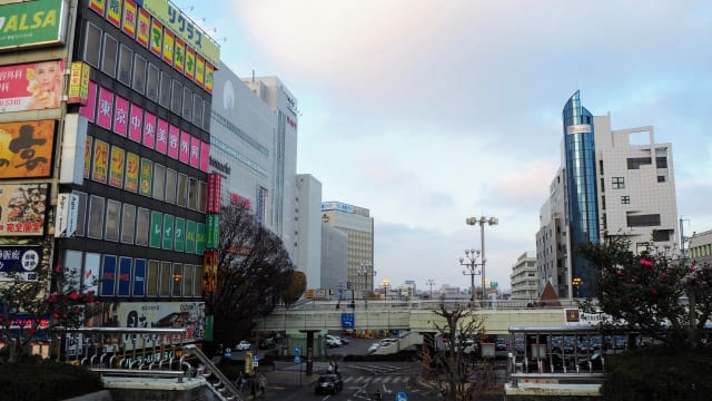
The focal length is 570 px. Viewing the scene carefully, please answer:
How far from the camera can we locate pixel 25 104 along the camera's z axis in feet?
110

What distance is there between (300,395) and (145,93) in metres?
27.0

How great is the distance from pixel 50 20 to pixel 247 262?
2729cm

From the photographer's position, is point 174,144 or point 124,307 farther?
point 174,144

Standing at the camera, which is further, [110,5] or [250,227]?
[250,227]

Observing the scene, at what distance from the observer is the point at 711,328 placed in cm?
1617

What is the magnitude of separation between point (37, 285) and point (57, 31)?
67.2ft

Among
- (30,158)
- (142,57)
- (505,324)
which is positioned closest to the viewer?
(30,158)

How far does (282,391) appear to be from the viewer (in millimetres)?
49438

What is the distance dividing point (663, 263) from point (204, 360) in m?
14.0

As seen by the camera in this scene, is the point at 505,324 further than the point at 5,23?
Yes

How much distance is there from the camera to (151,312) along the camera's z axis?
39.5m

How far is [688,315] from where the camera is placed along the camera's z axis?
1633cm

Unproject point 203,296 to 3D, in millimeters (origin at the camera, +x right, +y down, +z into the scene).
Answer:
(-12693, 7985, 46906)

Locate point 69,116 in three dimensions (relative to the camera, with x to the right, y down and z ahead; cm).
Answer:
(-1658, -486, 3272)

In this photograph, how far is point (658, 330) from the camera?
1567 cm

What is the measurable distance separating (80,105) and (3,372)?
23.3 meters

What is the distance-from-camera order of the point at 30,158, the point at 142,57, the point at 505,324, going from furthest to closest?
the point at 505,324 → the point at 142,57 → the point at 30,158

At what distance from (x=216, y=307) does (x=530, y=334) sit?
3744 centimetres

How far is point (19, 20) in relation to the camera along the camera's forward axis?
33938 mm

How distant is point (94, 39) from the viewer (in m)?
34.8

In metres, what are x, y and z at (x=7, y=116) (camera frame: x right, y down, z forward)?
(-20.92, -5.04, 33.91)

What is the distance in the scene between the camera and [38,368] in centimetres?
1411
